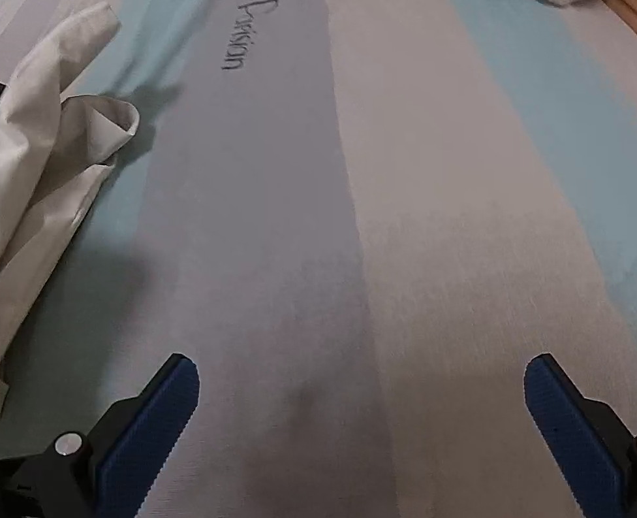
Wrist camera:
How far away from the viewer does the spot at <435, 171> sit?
253 millimeters.

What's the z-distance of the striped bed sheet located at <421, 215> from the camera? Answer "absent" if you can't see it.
234 millimeters.

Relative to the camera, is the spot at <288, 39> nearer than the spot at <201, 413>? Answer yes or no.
No.

